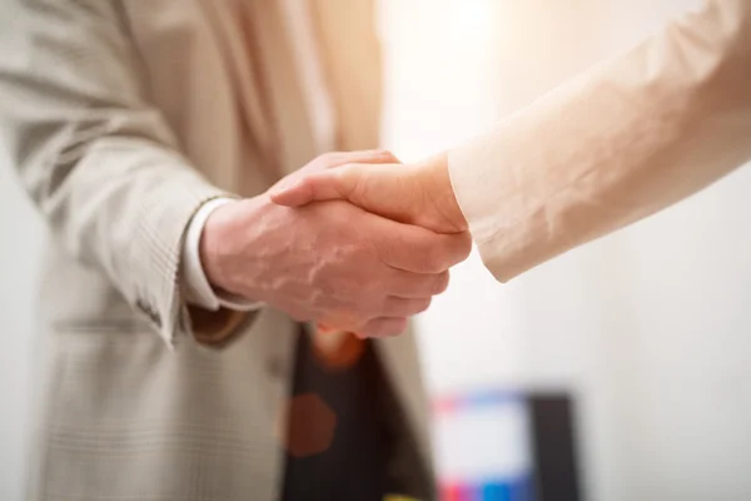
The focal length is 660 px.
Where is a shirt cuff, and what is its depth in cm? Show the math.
Position in the image: (197, 271)
Edge pixels: (195, 213), (217, 309)
Span in pixels = √((217 - 195)² + (309 - 213)²) = 98 px
Actual span ≈ 6.2 cm
Distance from the camera = focal length × actual span / span in pixels = 660 × 6.2 / 98 = 41.8 cm
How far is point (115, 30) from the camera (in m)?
0.48
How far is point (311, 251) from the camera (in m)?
0.39
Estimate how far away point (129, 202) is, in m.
0.42
